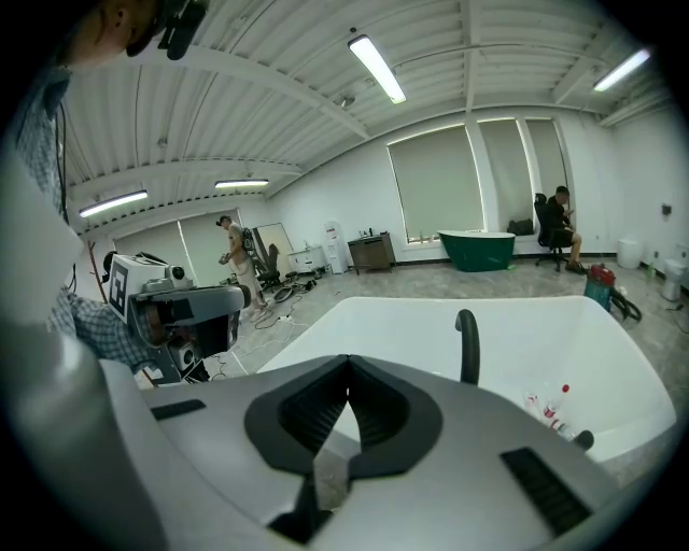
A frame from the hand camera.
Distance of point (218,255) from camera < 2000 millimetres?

No

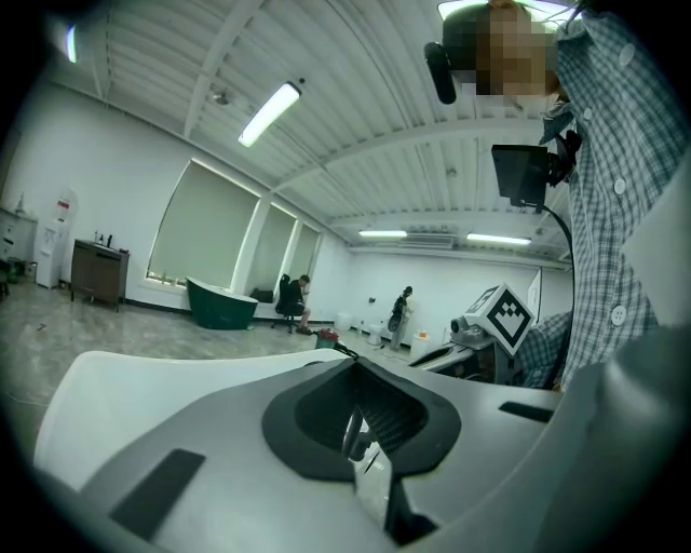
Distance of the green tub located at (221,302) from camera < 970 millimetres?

No

